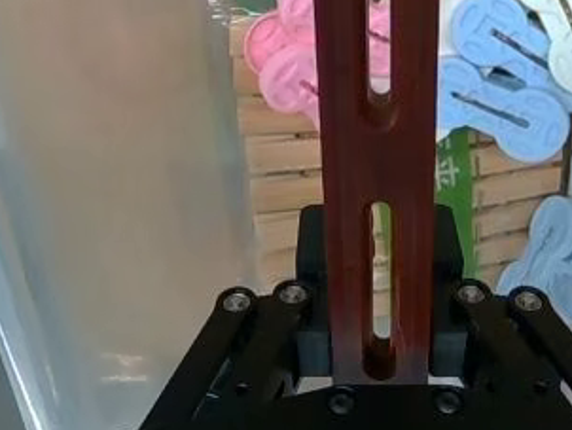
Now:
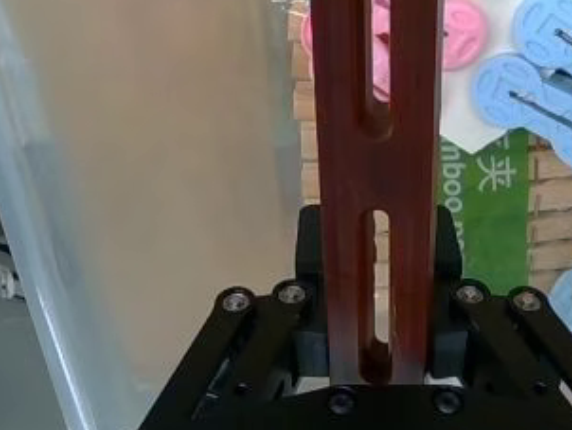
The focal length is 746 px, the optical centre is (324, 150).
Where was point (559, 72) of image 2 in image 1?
[496, 70]
